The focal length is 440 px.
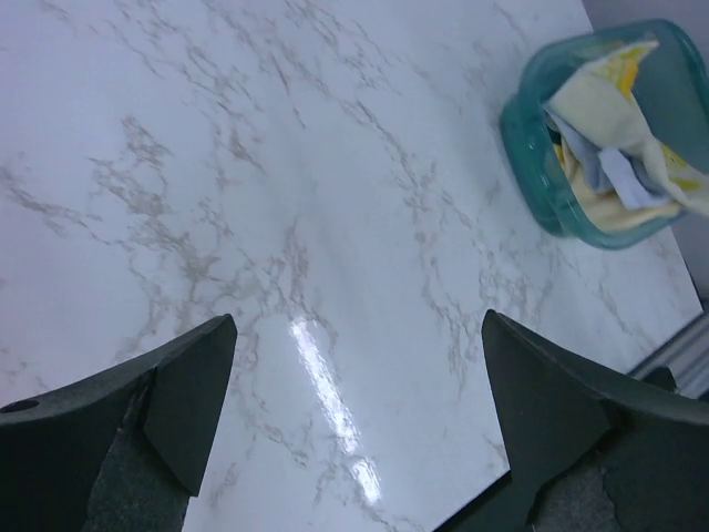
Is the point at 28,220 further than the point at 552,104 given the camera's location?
No

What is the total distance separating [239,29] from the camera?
16.97 inches

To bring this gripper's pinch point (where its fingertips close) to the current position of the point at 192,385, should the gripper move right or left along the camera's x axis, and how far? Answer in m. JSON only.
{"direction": "left", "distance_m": 0.042}

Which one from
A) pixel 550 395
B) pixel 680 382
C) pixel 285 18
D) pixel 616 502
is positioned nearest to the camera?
pixel 616 502

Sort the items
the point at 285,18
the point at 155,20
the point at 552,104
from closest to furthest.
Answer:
the point at 155,20
the point at 285,18
the point at 552,104

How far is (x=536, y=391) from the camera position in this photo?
4.09 inches

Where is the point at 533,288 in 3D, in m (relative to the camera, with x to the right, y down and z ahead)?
(0.214, 0.026, 0.538)

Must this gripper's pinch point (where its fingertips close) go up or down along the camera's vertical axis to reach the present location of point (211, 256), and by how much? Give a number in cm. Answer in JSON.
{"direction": "up", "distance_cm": 2.9}

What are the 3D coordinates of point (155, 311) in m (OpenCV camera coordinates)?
(-0.174, 0.037, 0.367)

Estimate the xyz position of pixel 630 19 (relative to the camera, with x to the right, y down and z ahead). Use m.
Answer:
(0.421, -0.388, 0.670)

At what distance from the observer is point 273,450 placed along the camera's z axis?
0.390m

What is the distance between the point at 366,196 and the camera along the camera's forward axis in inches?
18.18

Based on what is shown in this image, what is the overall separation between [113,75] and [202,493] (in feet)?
1.211

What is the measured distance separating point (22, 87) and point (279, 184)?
22.0cm

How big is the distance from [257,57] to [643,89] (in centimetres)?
58.8

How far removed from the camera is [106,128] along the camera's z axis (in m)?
0.371

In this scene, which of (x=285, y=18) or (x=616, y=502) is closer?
(x=616, y=502)

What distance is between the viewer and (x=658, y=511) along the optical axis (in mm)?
64

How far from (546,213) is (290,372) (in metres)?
0.366

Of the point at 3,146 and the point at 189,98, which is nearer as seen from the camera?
the point at 3,146

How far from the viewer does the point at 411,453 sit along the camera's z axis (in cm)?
44.4

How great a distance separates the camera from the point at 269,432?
0.391 meters

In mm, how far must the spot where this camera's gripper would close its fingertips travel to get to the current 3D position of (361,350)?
295

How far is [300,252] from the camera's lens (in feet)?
1.395

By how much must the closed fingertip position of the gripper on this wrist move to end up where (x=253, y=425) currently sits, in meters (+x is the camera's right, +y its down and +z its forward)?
(-0.095, 0.122, 0.237)

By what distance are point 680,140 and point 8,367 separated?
0.863 metres

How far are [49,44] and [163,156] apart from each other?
126mm
